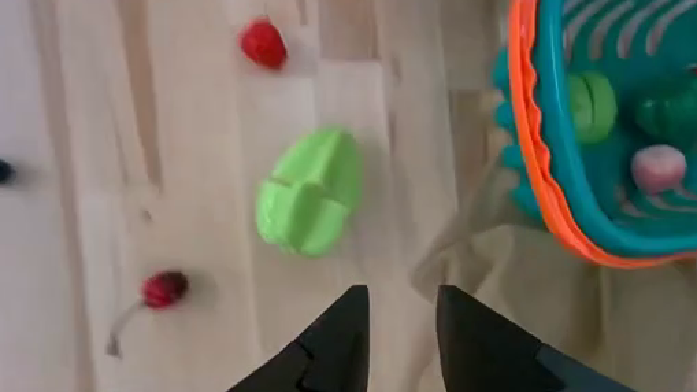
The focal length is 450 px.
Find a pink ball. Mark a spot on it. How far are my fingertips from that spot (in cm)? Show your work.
Where the fingertips would meet: at (411, 308), depth ≈ 11.0 cm
Pink ball: at (657, 161), depth ≈ 30.0 cm
Ahead = object depth - fingertip depth = 30.0 - 11.0 = 19.0 cm
Right of the fingertips ≈ 18.7 cm
Down from the fingertips ≈ -6.7 cm
Straight-line distance = √(ahead² + right² + down²) = √(19.0² + 18.7² + (-6.7)²) = 27.5 cm
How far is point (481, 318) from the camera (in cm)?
8.6
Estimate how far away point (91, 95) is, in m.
0.237
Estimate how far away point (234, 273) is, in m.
0.256
